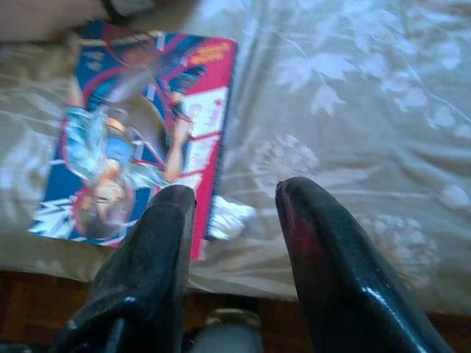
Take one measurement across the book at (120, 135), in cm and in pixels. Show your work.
Physical size ≈ 14.7 cm
Opposite edges: (62, 127), (219, 150)
Size in pixels = √((219 - 62)² + (150 - 127)²) = 159 px
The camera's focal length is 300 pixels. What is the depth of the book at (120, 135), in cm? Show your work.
Depth = focal length · physical size / size in pixels = 300 · 14.7 / 159 = 27.7 cm
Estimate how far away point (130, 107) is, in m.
0.275
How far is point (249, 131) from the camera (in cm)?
27.5
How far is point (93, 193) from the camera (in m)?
0.261
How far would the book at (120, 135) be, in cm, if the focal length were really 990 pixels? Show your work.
Depth = focal length · physical size / size in pixels = 990 · 14.7 / 159 = 91.5 cm
